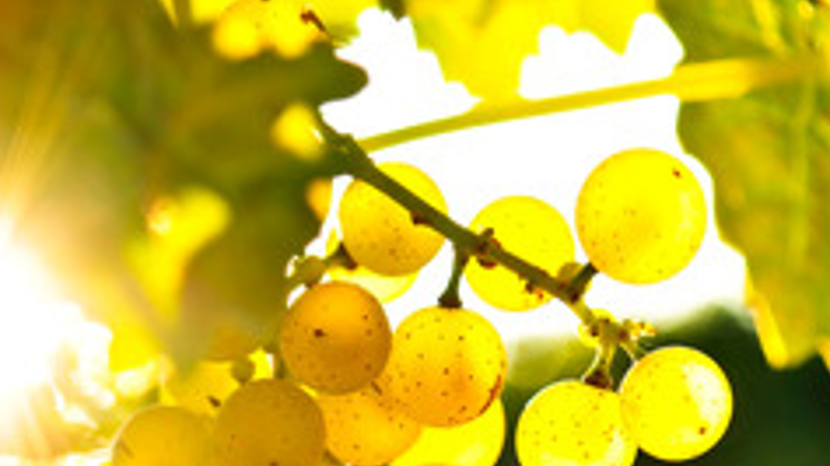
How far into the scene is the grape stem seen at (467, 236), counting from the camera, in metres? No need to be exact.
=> 0.35 m
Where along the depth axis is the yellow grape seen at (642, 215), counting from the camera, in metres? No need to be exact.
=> 0.37 m
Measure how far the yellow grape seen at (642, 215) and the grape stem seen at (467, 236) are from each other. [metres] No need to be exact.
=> 0.03 m
